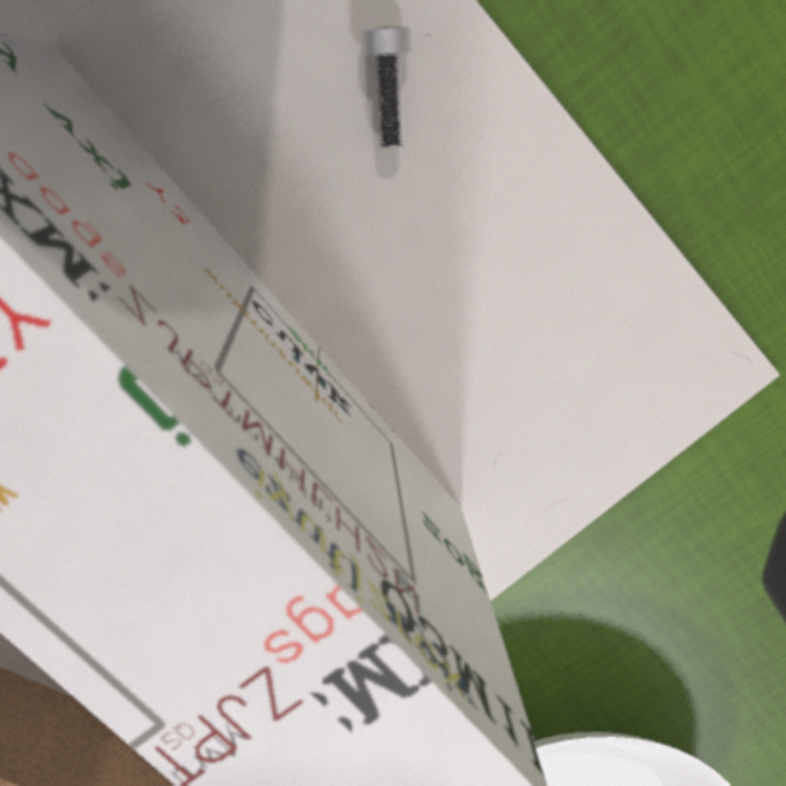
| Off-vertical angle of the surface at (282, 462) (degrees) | 0 |
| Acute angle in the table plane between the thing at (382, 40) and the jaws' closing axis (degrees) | 86 |
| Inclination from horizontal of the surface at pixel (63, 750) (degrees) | 90 |
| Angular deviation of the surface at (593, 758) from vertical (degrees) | 90 |
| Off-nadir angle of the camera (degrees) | 19 |
